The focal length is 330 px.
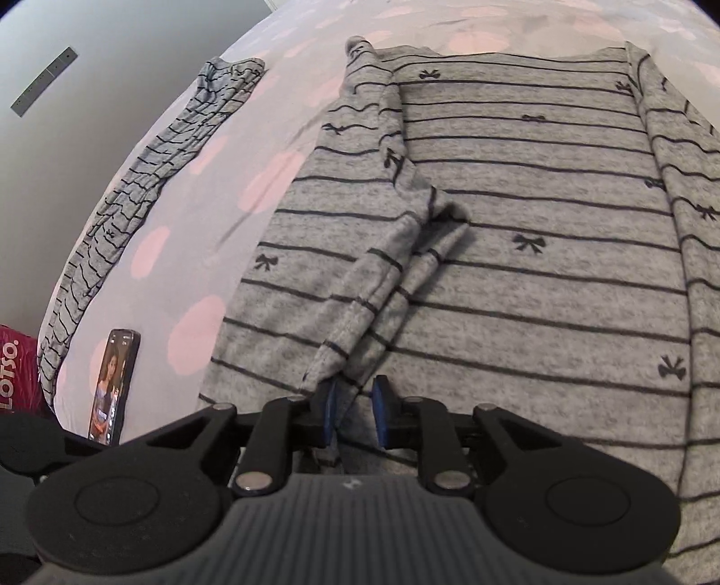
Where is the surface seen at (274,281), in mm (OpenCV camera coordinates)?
(-45, -13, 191)

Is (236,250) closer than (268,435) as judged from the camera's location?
No

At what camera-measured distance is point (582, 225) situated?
0.500 ft

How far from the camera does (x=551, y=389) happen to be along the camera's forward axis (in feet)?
0.425

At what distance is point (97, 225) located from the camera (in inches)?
18.94

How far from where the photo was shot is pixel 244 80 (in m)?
0.438

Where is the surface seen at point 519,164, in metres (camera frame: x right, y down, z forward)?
(0.105, -0.089, 0.184)

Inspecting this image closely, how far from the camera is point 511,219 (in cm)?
17.2

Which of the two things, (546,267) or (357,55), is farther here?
(357,55)

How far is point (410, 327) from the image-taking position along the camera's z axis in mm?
170

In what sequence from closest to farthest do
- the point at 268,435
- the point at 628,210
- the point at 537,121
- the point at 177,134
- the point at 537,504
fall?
1. the point at 537,504
2. the point at 268,435
3. the point at 628,210
4. the point at 537,121
5. the point at 177,134

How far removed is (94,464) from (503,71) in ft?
1.119

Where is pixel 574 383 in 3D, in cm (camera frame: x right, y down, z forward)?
(9.9, 3.5, 12.5)

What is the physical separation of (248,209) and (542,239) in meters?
0.235

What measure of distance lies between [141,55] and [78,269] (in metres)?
1.324

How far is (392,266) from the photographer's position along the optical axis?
164 mm

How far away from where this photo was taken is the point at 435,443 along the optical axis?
7.1cm

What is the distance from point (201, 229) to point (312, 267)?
0.609ft

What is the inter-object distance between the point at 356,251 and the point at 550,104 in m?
0.195

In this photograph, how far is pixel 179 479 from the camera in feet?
0.174

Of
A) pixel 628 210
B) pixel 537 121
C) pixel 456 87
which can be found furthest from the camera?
pixel 456 87

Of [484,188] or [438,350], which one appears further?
[484,188]

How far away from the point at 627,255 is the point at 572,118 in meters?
0.122
